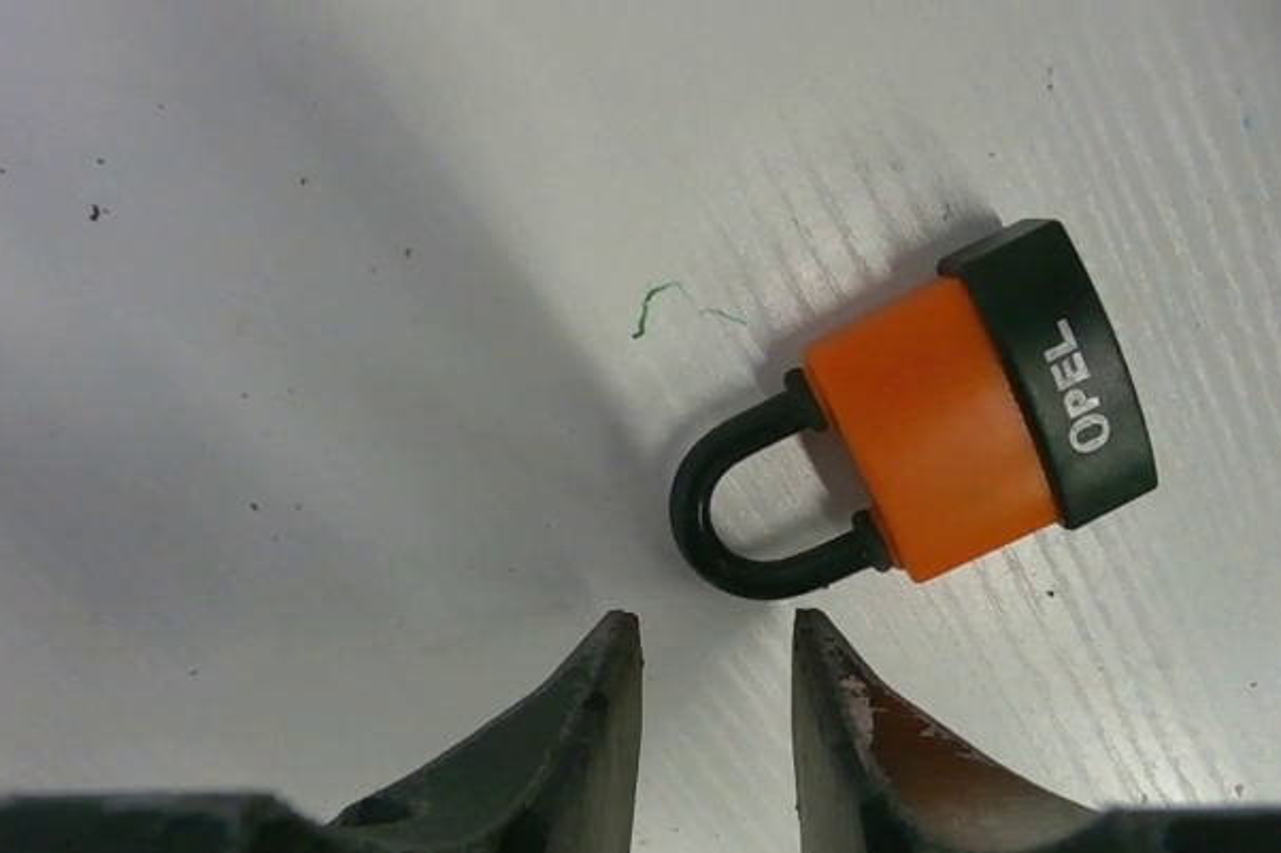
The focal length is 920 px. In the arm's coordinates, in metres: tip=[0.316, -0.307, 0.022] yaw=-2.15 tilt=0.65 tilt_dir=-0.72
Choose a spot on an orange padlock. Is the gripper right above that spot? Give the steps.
Orange padlock: at (973, 394)
Where the gripper would land: (709, 607)
Error right in the picture ≈ 0.037 m
Error up in the picture ≈ 0.039 m
Picture right, in the arm's axes = (cos(yaw), sin(yaw)) = (cos(-2.15), sin(-2.15)) = (-0.547, -0.837)
Picture up, in the arm's axes = (-sin(yaw), cos(yaw)) = (0.837, -0.547)
Move = error right × picture right + error up × picture up = 0.037 × (-0.547, -0.837) + 0.039 × (0.837, -0.547) = (0.012, -0.052) m
Target = tip + move = (0.316, -0.307) + (0.012, -0.052) = (0.328, -0.359) m
Length of the move = √(0.012² + (-0.052)²) = 0.053 m
Lined up (within 0.02 m)? 0.053 ≥ 0.02, so no
